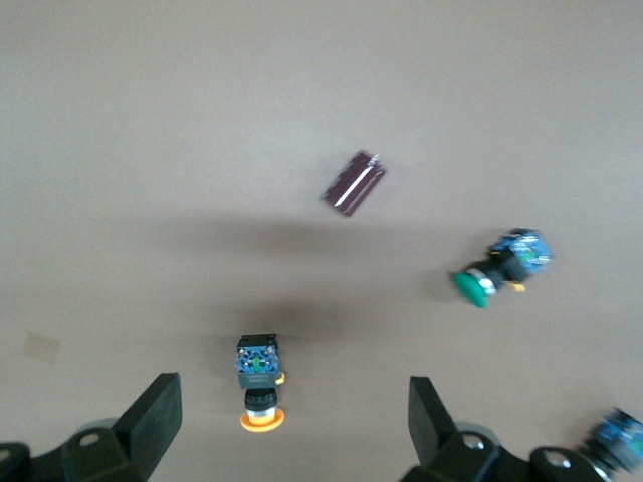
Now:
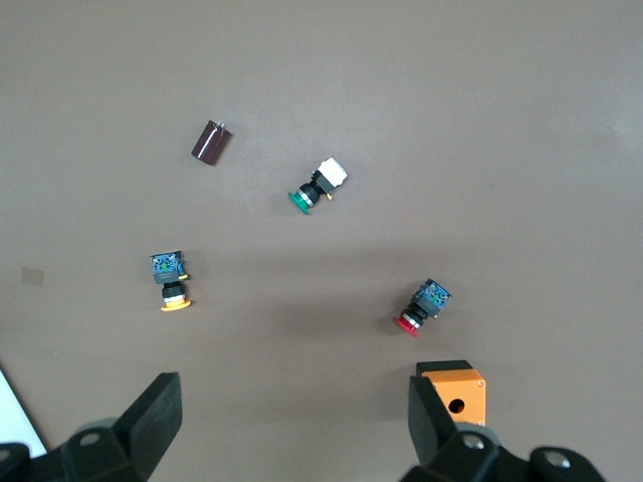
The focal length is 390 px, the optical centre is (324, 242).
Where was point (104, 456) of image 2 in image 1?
on the gripper
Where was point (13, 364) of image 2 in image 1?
out of view
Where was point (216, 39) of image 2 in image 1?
[382, 28]
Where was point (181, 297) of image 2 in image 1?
[272, 410]
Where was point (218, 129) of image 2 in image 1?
[373, 166]
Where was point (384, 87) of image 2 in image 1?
[609, 136]
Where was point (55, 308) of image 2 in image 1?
[71, 398]
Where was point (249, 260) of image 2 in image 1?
[375, 358]
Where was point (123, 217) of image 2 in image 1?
[196, 275]
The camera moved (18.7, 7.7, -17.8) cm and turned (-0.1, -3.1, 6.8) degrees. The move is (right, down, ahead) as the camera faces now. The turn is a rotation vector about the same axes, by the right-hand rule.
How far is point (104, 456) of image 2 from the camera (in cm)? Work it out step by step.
Match in image 1: it moves with the camera, so can't triangulate
Depth ~ 10.2 cm
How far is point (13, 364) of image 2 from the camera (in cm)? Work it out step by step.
Match in image 1: out of view, so can't triangulate
Depth ~ 56.1 cm
